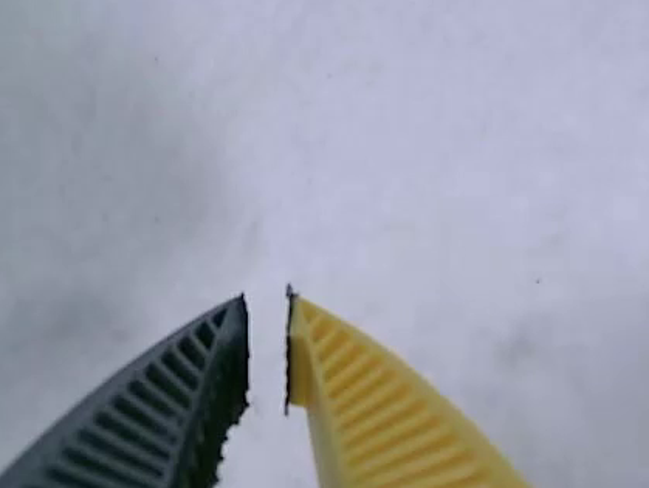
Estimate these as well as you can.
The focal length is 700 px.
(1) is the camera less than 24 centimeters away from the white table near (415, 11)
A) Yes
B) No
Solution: A
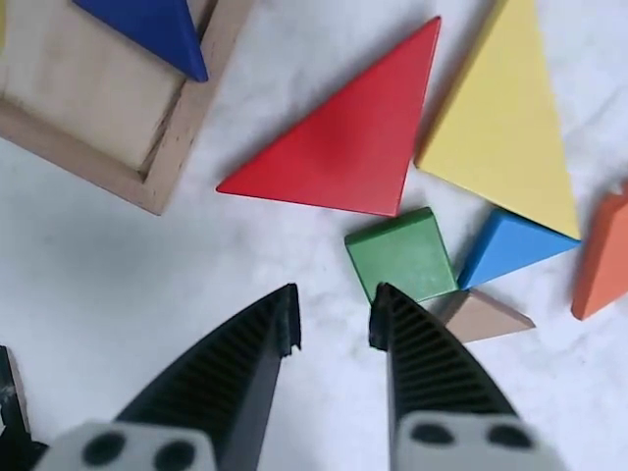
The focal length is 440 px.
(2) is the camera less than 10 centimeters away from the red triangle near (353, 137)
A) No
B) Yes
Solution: A
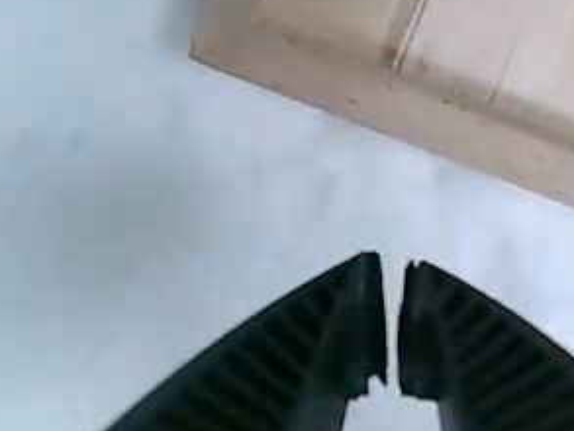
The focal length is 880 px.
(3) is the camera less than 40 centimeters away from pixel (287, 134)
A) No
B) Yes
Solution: B
